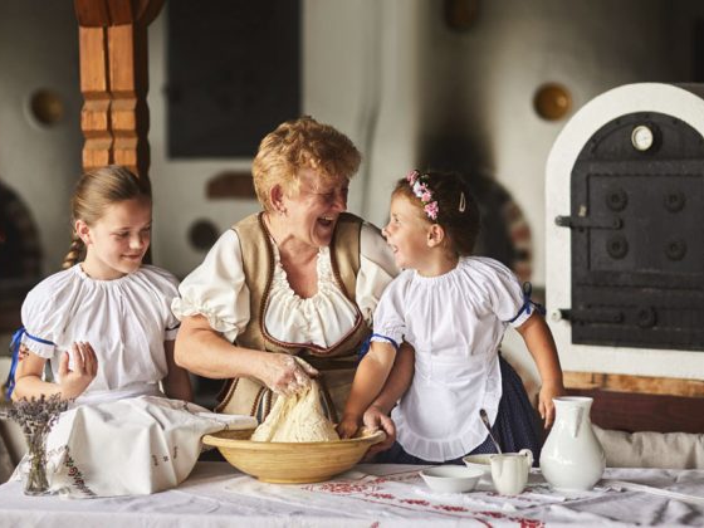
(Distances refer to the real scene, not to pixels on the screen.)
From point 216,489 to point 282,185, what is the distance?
0.79m

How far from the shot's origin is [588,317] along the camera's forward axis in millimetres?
4932

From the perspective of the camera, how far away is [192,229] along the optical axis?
9006 mm

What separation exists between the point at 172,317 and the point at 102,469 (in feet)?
2.05

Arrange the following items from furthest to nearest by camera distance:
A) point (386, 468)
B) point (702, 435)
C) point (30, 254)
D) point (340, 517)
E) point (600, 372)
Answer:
1. point (30, 254)
2. point (600, 372)
3. point (702, 435)
4. point (386, 468)
5. point (340, 517)

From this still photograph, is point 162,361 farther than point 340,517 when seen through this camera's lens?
Yes

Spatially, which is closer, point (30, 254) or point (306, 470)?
point (306, 470)

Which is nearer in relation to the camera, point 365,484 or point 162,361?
point 365,484

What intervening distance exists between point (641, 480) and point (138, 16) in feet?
8.07

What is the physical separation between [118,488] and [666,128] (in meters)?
2.94

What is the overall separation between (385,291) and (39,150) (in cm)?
682

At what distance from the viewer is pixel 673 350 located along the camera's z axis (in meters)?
4.71

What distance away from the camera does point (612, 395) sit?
15.8 ft

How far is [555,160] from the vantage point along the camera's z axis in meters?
5.00

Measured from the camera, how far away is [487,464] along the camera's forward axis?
2616 millimetres

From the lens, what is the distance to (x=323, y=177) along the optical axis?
294 cm

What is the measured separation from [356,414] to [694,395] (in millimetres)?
2220

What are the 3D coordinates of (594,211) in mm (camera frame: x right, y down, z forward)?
(995, -214, 4932)

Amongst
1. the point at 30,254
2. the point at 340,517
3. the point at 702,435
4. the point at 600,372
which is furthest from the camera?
the point at 30,254

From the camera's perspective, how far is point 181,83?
8.94 meters

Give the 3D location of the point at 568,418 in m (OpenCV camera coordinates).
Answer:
(0.45, 0.32, 2.47)

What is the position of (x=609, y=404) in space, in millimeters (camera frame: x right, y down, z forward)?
(1031, 562, 4811)

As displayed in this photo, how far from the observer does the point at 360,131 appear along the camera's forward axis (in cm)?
863
